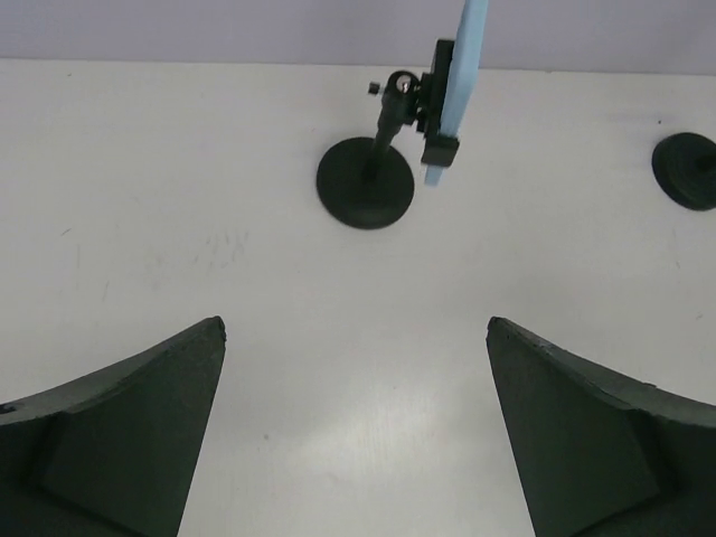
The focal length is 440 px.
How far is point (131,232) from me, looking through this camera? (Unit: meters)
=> 0.439 meters
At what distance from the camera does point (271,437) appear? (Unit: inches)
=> 16.2 inches
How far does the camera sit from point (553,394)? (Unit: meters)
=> 0.099 meters
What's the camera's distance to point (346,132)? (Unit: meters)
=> 0.506 meters
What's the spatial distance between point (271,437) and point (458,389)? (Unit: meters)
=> 0.193 meters
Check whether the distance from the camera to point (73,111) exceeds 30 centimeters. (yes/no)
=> yes
